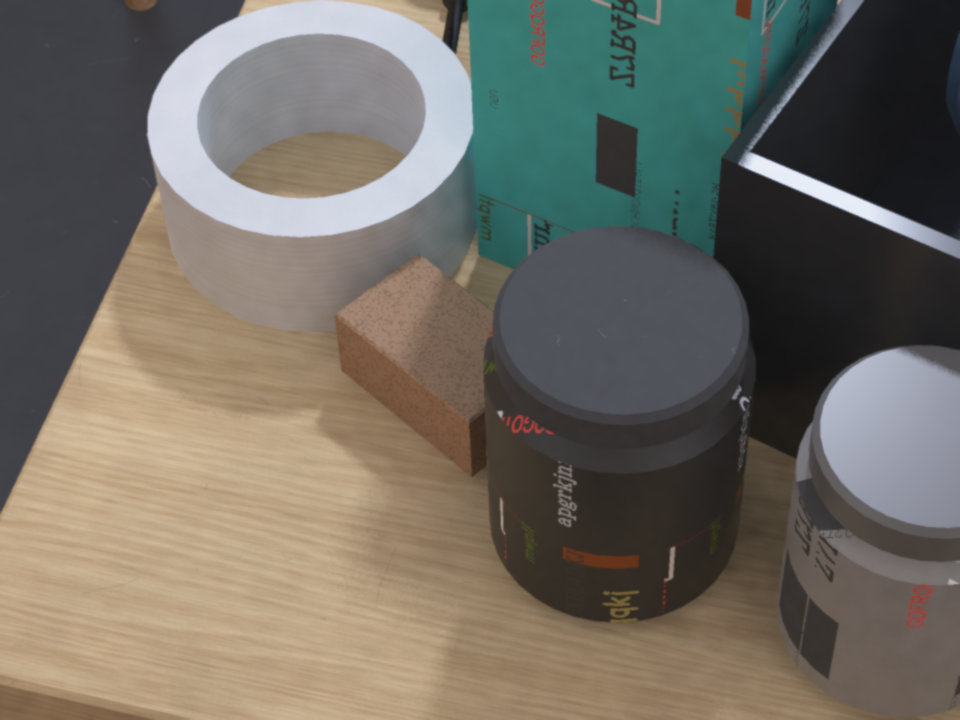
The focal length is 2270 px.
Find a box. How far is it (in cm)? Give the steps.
Pixel: (422, 356)
Endpoints: (392, 412), (482, 302)
Span in the image = √((482 − 392)² + (412 − 302)²) = 142 px
Physical span ≈ 4.6 cm
Distance from the camera = focal length × physical span / span in the image = 2270 × 4.6 / 142 = 73.5 cm
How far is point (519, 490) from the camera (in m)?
0.645
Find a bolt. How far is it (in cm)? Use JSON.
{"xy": [453, 22], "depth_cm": 83.4}
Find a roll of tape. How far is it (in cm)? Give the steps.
Pixel: (301, 93)
Endpoints: (156, 173), (473, 159)
Span in the image = √((473 − 156)² + (173 − 159)²) = 317 px
Physical span ≈ 10.3 cm
Distance from the camera = focal length × physical span / span in the image = 2270 × 10.3 / 317 = 73.8 cm
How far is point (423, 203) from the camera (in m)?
0.729
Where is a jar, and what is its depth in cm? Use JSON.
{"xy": [617, 422], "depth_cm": 60.4}
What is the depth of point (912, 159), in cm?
79.3
